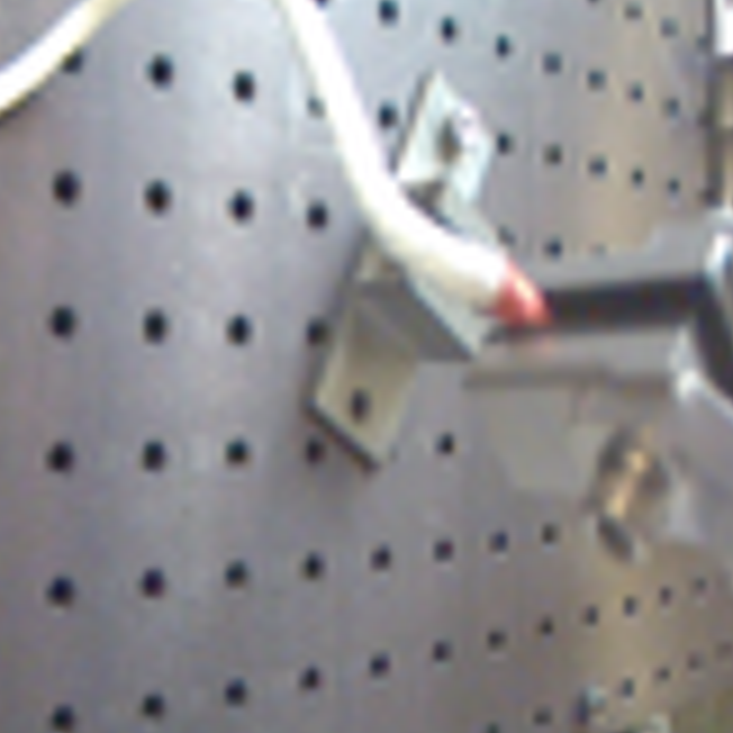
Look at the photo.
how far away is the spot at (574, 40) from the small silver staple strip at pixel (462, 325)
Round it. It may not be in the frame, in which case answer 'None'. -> None
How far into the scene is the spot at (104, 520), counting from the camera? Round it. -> 23cm.
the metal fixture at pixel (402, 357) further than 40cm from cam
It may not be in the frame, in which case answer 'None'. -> No.
